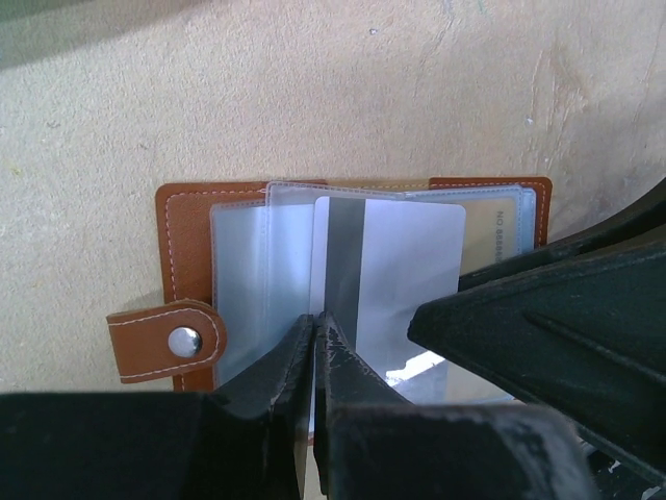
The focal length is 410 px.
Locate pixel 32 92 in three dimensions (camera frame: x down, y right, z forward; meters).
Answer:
(-0.046, -0.087, 0.114)

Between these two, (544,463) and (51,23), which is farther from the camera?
(51,23)

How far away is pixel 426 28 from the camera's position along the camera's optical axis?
0.151 m

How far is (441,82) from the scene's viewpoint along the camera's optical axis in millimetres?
157

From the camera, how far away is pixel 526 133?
0.175 m

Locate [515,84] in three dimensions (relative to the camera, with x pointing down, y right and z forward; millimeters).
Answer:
(-71, 75, 169)

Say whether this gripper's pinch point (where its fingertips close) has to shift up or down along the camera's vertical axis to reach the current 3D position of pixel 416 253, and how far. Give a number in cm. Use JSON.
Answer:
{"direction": "up", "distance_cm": 2.5}

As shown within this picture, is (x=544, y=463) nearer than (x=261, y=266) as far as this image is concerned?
Yes

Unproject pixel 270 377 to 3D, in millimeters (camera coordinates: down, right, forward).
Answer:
(26, -14, 85)

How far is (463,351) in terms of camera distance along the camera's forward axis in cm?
12.9

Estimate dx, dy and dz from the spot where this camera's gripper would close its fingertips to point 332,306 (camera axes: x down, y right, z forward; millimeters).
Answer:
(-6, 6, -2)

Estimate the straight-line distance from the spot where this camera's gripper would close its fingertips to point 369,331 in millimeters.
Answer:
20

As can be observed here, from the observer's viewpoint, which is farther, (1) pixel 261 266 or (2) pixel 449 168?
(2) pixel 449 168

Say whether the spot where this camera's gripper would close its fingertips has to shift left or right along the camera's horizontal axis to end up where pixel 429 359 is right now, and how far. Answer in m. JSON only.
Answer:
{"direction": "right", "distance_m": 0.044}

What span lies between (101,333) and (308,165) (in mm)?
90

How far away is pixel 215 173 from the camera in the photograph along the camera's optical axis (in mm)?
135

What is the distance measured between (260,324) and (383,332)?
45 mm

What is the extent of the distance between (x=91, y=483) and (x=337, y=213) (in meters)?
0.117

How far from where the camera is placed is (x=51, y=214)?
12.1cm

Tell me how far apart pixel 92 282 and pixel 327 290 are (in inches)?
3.02

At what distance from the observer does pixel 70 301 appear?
127mm

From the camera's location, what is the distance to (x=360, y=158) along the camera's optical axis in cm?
15.2

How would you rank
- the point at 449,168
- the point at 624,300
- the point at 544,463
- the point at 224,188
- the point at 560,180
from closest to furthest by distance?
the point at 544,463, the point at 624,300, the point at 224,188, the point at 449,168, the point at 560,180

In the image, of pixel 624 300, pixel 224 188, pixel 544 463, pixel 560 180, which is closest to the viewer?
pixel 544 463

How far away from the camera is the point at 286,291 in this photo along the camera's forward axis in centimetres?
14.1

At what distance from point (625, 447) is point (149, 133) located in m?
0.165

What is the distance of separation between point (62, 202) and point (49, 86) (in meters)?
0.033
